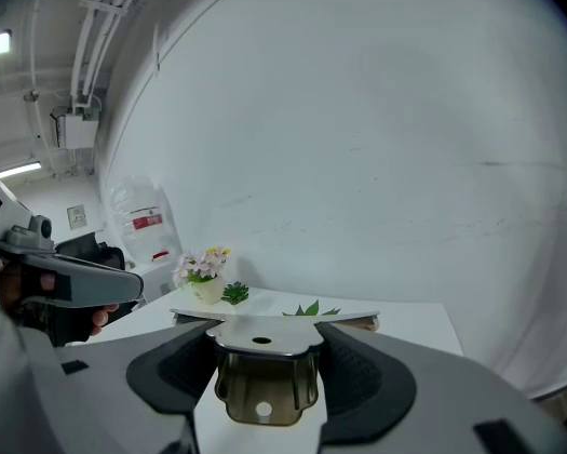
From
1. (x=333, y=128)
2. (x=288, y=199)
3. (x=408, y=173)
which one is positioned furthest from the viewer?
(x=288, y=199)

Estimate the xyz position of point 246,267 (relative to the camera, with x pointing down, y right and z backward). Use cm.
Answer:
(15.8, -14.3, -61.2)

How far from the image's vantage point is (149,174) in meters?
0.905

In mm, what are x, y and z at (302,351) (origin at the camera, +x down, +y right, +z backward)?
(60, 11, -66)

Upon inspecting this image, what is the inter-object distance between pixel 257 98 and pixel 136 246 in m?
0.918

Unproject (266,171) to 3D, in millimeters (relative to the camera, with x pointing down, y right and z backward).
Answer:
(-171, -51, -490)

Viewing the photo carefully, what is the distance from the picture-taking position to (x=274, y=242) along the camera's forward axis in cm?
52.6

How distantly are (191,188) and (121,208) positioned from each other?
449 millimetres

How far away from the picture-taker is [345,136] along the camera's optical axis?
370 mm

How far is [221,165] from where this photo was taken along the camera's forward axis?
1.868 feet

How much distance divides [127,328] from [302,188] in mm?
704

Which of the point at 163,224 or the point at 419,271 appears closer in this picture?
the point at 419,271

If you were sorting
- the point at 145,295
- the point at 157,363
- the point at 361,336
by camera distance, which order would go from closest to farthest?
1. the point at 157,363
2. the point at 361,336
3. the point at 145,295

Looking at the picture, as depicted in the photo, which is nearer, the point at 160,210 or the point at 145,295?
the point at 145,295

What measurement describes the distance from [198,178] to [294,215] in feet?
1.548

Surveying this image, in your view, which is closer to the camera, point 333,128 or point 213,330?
point 213,330

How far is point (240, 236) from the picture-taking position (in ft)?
1.952

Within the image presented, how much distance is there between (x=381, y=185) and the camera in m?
0.355

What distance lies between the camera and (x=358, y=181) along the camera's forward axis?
0.379 meters

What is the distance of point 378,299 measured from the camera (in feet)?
1.309

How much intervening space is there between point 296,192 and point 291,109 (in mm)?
237

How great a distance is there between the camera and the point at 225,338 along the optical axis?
7.7 centimetres

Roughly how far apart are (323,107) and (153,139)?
3.443 ft
